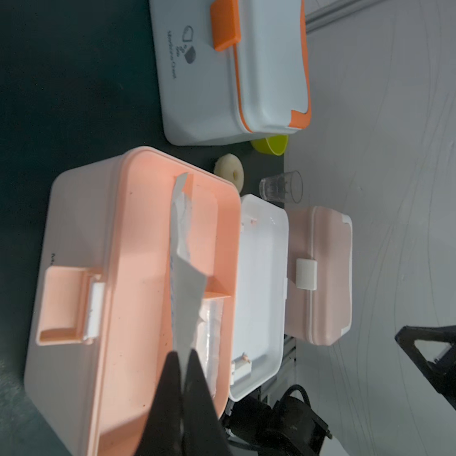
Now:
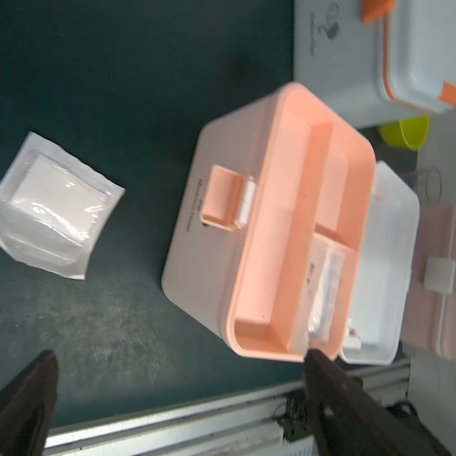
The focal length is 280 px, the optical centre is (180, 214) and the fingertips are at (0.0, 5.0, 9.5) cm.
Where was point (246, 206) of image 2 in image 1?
[95, 315]
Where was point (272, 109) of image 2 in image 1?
[117, 180]
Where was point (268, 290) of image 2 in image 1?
[145, 373]
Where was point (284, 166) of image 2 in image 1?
[142, 238]
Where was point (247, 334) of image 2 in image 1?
[118, 441]
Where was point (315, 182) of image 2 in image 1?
[182, 240]
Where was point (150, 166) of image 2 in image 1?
out of view
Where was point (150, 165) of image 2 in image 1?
out of view
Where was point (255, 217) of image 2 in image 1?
[107, 322]
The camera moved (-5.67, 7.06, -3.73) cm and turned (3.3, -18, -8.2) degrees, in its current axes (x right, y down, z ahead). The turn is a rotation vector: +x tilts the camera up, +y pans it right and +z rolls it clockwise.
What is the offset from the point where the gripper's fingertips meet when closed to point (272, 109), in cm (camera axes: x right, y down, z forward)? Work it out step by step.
In image 1: (117, 180)
Lens distortion: small
Corrected for the turn = (117, 180) rotated by (-3.3, 18, 8.2) degrees = (210, 195)
Parallax in y = 195 - 109 = 86 px
Pixels from centre = 195 - 214 = -19 px
Depth = (focal length * move down - pixels from centre * move ahead) / parallax = (280 * 7.06 - (-19) * (-3.73)) / 86 = (1976.8 - 70.87) / 86 = 1905.93 / 86 = 22.2 cm
Right of the camera ~ 7.3 cm
Down from the camera ~ -7.8 cm
From the fingertips = (right, down, depth) - fingertips = (7.3, -7.8, 22.2) - (0.0, 5.0, 9.5) = (7.3, -12.8, 12.7) cm
Would the fingertips close on that exact spot? no
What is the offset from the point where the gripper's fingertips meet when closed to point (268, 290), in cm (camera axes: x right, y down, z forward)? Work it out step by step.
In image 1: (145, 373)
Lens distortion: small
Corrected for the turn = (145, 373) rotated by (-3.3, 18, 8.2) degrees = (209, 394)
Parallax in y = 394 - 290 = 104 px
Pixels from centre = 394 - 214 = 180 px
Depth = (focal length * move down - pixels from centre * move ahead) / parallax = (280 * 7.06 - 180 * (-3.73)) / 104 = (1976.8 - (-671.4)) / 104 = 2648.2 / 104 = 25.5 cm
Right of the camera ~ 8.1 cm
Down from the camera ~ 6.5 cm
From the fingertips = (right, down, depth) - fingertips = (8.1, 6.5, 25.5) - (0.0, 5.0, 9.5) = (8.1, 1.5, 16.0) cm
Would the fingertips close on that exact spot? no
